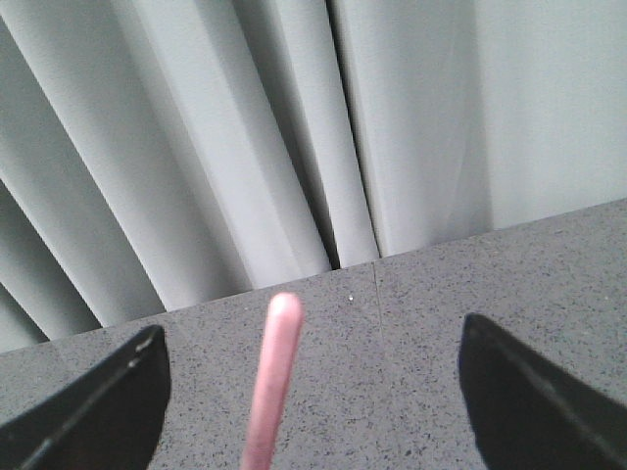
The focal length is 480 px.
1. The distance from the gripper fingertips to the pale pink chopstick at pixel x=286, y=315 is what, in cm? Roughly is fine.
2 cm.
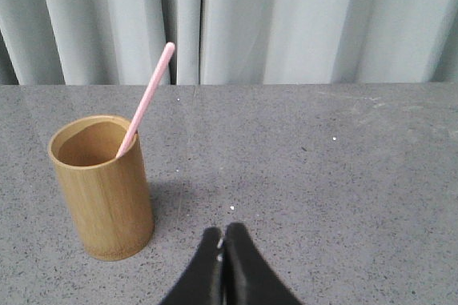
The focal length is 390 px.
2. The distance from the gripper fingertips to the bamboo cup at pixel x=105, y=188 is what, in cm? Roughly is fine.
25 cm.
